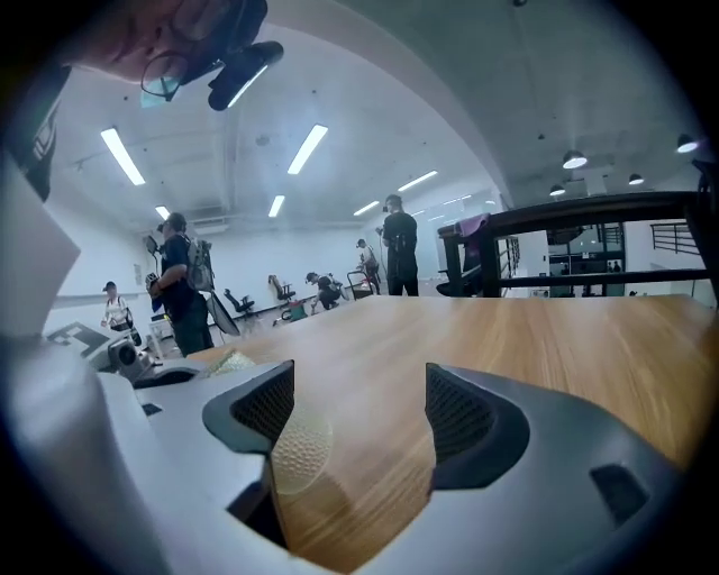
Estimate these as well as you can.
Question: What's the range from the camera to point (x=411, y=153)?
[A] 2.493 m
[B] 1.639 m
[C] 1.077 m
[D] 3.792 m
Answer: [D]

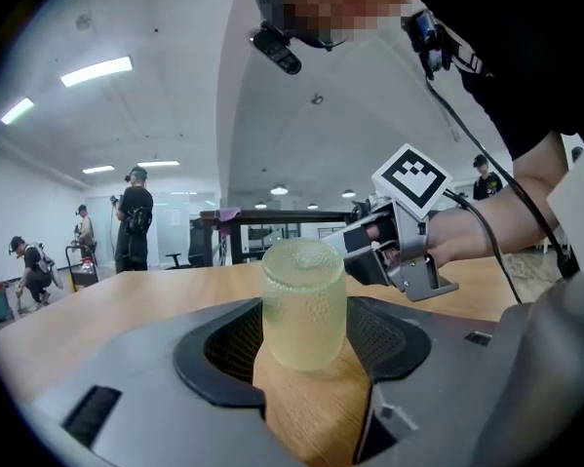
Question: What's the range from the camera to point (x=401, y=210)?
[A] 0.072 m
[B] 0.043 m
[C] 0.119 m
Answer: [C]

